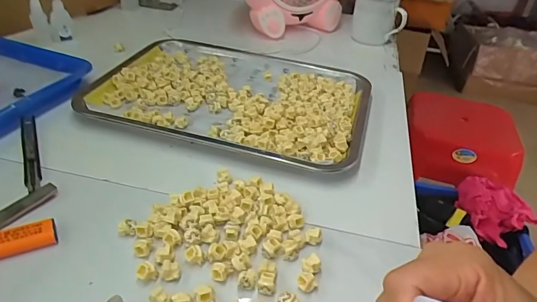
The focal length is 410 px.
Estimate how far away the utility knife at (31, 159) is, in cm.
44.8
